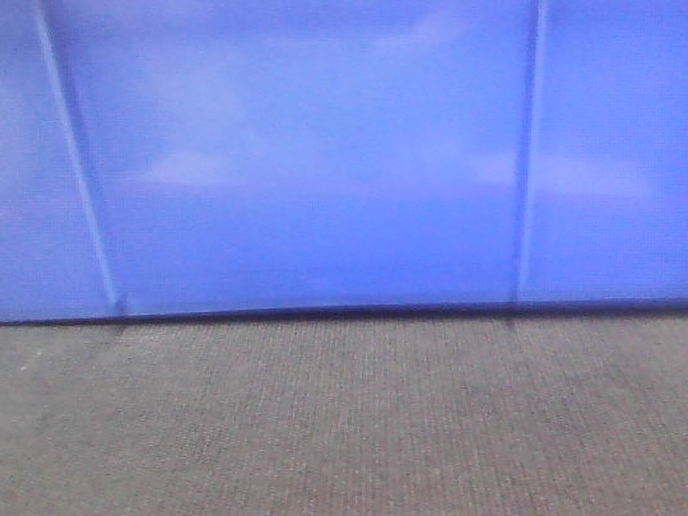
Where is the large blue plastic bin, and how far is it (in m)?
(508, 108), 0.261 m
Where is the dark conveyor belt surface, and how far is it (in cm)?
(663, 409), 25.5 cm
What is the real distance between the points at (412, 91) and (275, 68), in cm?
5.6
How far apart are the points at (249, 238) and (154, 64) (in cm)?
8.6
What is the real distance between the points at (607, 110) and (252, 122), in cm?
14.9
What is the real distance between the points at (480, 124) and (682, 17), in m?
0.088
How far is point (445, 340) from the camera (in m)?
0.303
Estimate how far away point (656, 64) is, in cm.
25.6
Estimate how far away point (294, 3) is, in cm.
24.6
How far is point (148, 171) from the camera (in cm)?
27.7
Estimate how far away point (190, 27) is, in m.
0.251
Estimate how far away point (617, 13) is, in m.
0.248
